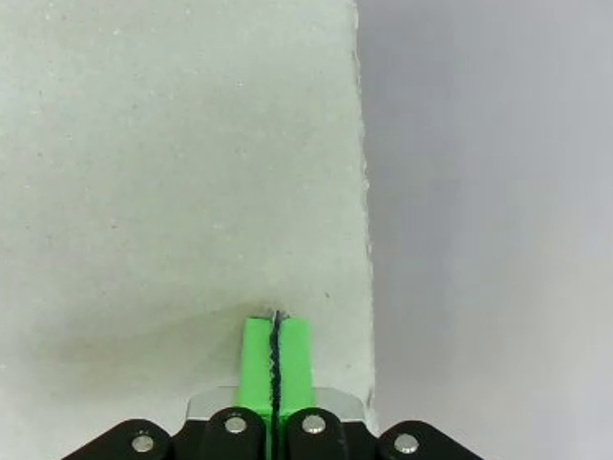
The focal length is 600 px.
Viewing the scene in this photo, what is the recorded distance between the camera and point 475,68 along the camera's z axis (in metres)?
0.233

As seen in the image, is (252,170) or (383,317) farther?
(383,317)

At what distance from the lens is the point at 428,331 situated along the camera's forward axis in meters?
0.285

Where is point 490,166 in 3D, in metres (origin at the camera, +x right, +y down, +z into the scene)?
(0.081, -0.027, 0.253)

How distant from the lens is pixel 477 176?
0.254 m

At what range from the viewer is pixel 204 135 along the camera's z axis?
0.116 meters

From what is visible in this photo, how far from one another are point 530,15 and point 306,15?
15.9 cm

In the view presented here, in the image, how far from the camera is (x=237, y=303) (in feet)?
0.439

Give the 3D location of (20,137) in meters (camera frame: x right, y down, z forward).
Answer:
(-0.057, -0.018, 0.108)

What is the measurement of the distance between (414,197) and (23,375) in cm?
17.4

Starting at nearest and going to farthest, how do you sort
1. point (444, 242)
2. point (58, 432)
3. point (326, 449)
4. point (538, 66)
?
1. point (326, 449)
2. point (58, 432)
3. point (538, 66)
4. point (444, 242)

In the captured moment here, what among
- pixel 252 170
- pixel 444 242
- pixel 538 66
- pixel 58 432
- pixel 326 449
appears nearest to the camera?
pixel 326 449

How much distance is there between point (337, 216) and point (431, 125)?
4.98 inches

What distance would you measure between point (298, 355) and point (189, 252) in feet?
0.105

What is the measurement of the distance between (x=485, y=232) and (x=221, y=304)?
0.169 metres

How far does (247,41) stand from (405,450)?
0.080 metres

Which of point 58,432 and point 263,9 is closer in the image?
point 263,9

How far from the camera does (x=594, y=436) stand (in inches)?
13.89

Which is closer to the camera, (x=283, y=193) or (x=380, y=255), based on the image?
(x=283, y=193)

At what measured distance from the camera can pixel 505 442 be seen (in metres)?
0.335

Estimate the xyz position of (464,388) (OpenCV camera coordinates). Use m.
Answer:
(0.085, 0.085, 0.307)

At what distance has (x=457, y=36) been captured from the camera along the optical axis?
22.6 cm

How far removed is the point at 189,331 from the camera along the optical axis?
135 mm
